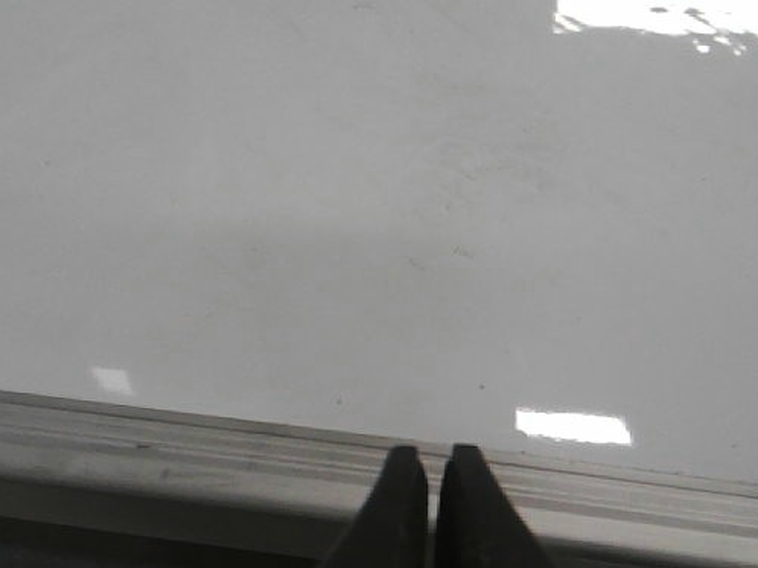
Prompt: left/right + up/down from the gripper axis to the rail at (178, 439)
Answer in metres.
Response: Left 0.062 m, then down 0.028 m

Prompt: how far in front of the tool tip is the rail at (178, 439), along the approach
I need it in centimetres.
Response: About 6.3 cm

